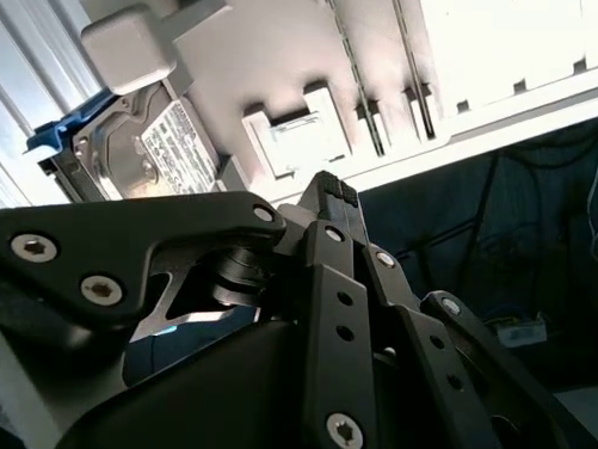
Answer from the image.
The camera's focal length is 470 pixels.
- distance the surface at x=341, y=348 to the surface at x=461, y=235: 134 cm
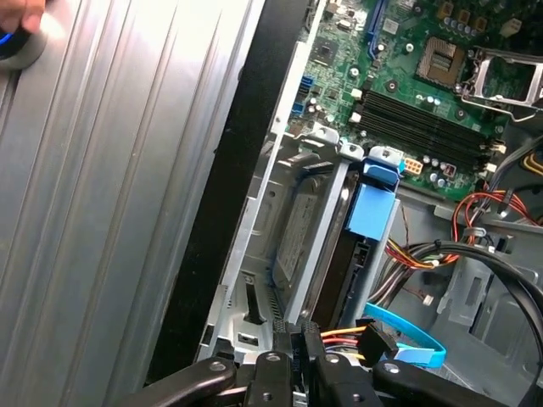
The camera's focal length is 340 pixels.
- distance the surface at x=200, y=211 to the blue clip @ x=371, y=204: 9 cm
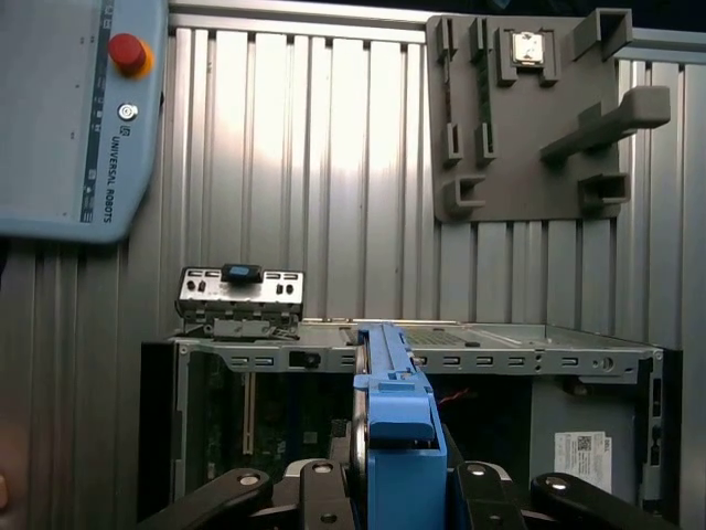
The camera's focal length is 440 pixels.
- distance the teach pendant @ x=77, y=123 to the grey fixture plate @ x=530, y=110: 45 cm
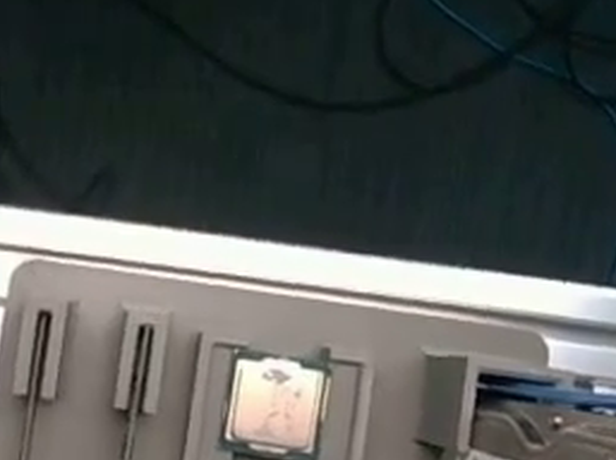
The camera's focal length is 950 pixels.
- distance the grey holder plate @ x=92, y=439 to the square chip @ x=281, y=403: 7 cm
